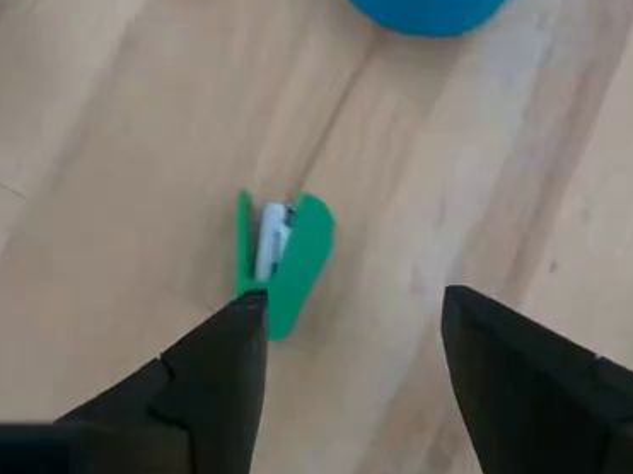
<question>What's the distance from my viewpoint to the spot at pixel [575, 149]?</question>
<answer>16.3 centimetres.</answer>
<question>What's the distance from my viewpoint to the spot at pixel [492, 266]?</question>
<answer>15.7 centimetres.</answer>
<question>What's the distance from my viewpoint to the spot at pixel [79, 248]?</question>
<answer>15.0 centimetres.</answer>
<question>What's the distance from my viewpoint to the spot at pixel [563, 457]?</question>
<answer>6.7 centimetres.</answer>
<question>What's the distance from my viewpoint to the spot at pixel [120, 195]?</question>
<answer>15.3 centimetres.</answer>
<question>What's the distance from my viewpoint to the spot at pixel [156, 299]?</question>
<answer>15.0 centimetres.</answer>
